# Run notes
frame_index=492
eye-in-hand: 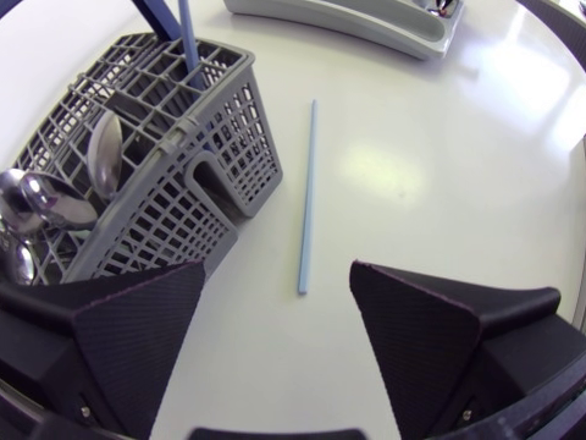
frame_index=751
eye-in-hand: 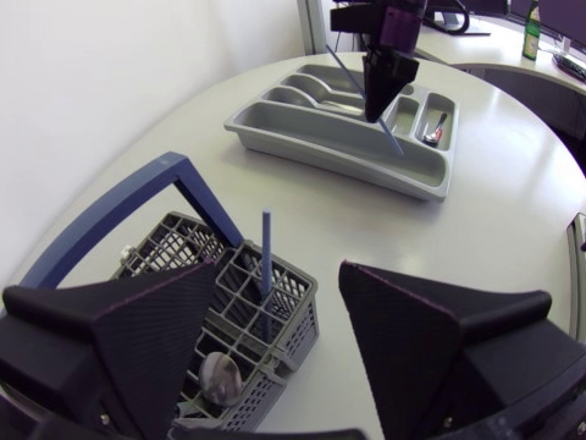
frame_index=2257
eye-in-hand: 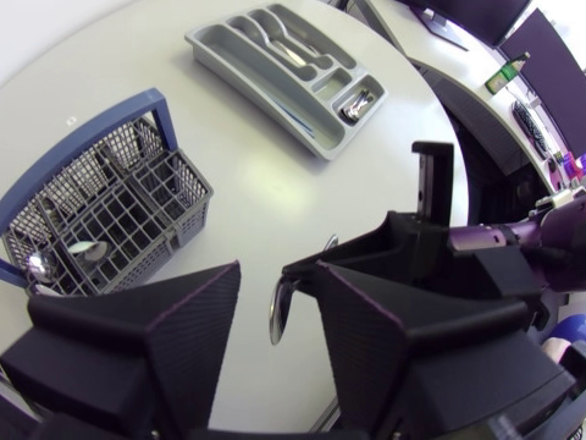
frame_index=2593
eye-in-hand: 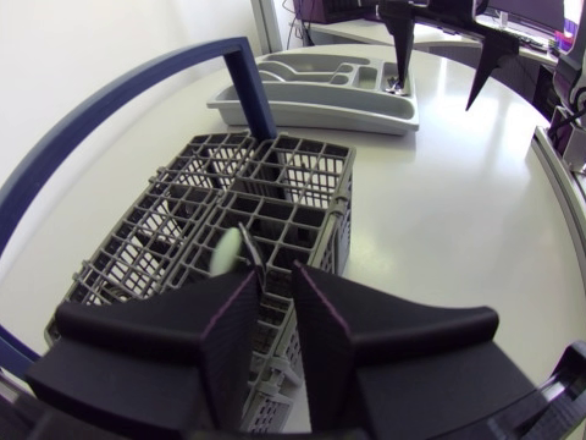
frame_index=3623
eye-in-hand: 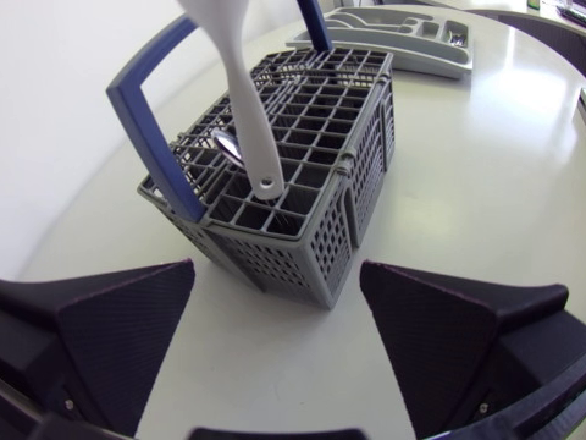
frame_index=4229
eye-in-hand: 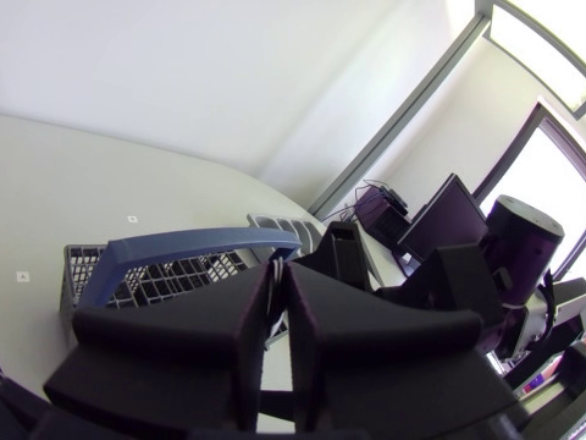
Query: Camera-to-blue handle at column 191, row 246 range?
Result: 16.7 cm
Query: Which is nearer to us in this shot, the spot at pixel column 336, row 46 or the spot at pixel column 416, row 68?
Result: The spot at pixel column 336, row 46
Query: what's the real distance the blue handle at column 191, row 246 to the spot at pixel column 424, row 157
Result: 231.5 cm
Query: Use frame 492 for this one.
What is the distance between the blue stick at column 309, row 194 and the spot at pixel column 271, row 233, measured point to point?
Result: 4.2 cm
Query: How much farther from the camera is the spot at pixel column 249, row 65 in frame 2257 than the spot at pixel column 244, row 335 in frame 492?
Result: 28.8 cm
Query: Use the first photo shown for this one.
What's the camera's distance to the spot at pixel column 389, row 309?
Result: 8.5 cm
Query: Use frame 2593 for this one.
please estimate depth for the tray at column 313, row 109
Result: 38.9 cm
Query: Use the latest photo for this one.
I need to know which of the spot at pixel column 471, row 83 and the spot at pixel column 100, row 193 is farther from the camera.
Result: The spot at pixel column 471, row 83
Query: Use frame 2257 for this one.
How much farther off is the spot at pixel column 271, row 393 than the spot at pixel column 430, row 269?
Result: 18.1 cm
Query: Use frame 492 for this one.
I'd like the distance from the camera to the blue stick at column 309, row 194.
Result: 21.7 cm
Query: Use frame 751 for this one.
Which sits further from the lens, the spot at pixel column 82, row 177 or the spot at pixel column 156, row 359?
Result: The spot at pixel column 82, row 177
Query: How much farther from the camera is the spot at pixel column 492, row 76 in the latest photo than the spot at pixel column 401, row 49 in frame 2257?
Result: 95.3 cm
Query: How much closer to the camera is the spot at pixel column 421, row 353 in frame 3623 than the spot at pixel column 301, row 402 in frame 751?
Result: 15.3 cm
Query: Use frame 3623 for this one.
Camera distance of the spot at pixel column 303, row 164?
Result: 15.6 cm
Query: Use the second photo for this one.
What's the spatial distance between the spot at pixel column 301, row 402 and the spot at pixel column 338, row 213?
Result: 26.4 cm
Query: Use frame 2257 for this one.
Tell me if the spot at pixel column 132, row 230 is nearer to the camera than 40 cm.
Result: Yes
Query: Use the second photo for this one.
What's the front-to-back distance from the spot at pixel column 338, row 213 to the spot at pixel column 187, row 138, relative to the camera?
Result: 17.8 cm
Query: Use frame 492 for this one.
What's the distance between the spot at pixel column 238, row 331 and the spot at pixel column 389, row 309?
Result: 13.4 cm
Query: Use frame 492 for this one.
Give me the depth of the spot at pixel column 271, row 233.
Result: 21.1 cm
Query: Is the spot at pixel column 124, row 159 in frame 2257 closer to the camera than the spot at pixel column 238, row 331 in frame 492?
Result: No
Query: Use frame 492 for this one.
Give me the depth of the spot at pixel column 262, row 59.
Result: 29.0 cm
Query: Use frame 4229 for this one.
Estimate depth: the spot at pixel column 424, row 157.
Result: 209.5 cm
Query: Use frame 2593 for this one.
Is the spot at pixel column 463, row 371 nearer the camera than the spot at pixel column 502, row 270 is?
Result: Yes
